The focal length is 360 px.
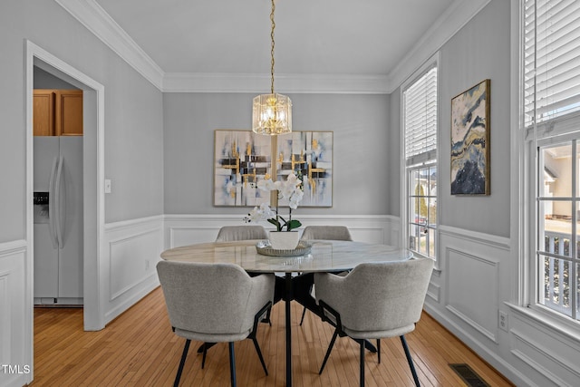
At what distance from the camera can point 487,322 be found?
252 centimetres

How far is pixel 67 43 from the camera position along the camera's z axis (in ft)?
8.80

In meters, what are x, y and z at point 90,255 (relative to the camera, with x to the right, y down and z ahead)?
(-1.73, 0.53, 3.10)

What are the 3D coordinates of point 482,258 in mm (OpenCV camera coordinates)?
(1383, 469, 2568)

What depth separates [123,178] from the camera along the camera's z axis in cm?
358

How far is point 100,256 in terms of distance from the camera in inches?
123

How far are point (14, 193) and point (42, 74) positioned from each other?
205 cm

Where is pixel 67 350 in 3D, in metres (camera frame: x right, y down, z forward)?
(-1.68, 1.19, 2.71)

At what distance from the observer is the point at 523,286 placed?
7.14ft

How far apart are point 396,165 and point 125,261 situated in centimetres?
327

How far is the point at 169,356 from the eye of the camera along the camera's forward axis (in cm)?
261

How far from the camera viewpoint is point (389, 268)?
5.93 ft

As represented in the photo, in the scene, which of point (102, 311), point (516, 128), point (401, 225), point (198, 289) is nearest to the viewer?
point (198, 289)

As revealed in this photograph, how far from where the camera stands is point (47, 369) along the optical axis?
241 cm

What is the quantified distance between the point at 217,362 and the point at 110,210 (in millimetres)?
1743

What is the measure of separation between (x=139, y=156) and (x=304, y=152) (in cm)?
200

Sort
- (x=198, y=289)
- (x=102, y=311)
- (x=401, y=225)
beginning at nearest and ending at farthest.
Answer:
(x=198, y=289) < (x=102, y=311) < (x=401, y=225)

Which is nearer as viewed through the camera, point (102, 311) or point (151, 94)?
point (102, 311)

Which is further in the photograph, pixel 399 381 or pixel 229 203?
pixel 229 203

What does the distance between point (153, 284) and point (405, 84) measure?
384cm

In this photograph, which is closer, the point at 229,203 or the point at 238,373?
the point at 238,373

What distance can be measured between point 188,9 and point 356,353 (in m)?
3.05

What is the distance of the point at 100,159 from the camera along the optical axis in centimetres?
313
